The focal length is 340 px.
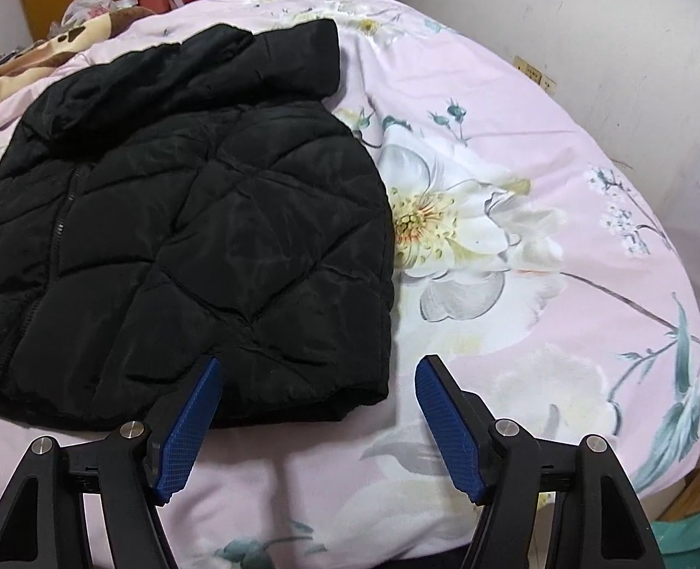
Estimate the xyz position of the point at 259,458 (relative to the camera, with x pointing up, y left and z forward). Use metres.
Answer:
(-0.087, 0.043, 0.147)

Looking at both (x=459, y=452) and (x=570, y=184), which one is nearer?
(x=459, y=452)

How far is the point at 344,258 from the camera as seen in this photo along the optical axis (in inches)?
6.43

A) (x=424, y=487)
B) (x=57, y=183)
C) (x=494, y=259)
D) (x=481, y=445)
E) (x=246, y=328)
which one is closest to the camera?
(x=481, y=445)

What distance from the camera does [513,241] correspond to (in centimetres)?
20.0

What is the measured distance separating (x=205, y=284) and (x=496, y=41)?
1.54 m

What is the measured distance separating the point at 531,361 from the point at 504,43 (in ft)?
4.83

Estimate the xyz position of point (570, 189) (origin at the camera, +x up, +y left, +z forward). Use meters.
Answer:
(0.071, -0.173, 0.213)

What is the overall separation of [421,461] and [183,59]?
422 millimetres

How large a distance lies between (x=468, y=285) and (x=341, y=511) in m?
0.13

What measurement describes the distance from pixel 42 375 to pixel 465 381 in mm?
227

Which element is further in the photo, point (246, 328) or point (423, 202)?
point (423, 202)

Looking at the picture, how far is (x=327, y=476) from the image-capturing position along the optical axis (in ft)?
0.44

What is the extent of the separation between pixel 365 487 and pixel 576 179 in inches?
10.26

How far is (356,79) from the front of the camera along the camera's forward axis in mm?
349

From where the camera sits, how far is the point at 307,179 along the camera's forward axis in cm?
19.9

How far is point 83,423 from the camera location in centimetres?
12.7

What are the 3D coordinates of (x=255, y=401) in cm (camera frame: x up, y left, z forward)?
(-4.6, 3.6, 12.2)

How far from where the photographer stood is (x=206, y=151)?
23.1 centimetres

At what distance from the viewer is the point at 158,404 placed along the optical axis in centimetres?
8.0

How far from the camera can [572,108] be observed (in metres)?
0.83

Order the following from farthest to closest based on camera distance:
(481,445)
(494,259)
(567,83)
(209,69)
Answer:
(567,83) → (209,69) → (494,259) → (481,445)

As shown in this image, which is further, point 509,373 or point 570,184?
point 570,184
